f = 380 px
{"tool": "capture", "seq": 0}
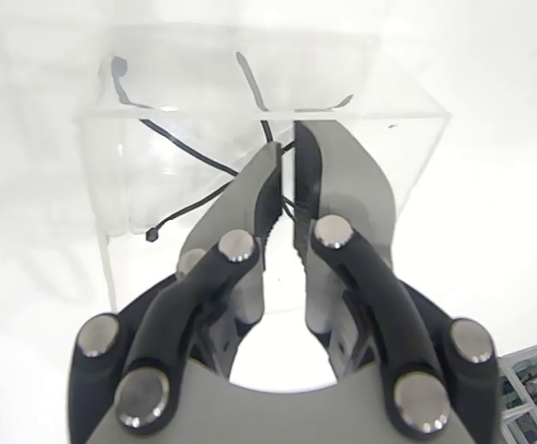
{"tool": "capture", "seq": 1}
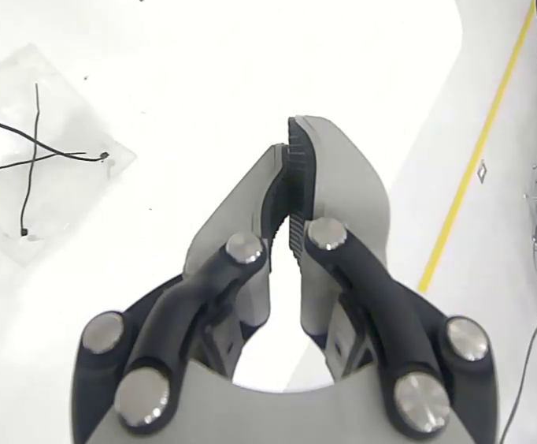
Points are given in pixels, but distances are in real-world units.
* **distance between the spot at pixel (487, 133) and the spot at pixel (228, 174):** 303.8cm
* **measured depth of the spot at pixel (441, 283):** 248.6cm
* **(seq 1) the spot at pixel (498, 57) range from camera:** 278.2cm
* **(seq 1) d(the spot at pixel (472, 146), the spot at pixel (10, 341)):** 294.4cm
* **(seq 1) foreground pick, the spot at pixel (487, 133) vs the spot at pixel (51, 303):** The spot at pixel (51, 303)
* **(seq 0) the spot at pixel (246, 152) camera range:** 14.7cm
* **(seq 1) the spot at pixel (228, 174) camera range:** 35.8cm
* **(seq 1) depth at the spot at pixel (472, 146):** 261.4cm
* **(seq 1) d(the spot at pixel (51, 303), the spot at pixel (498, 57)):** 352.0cm
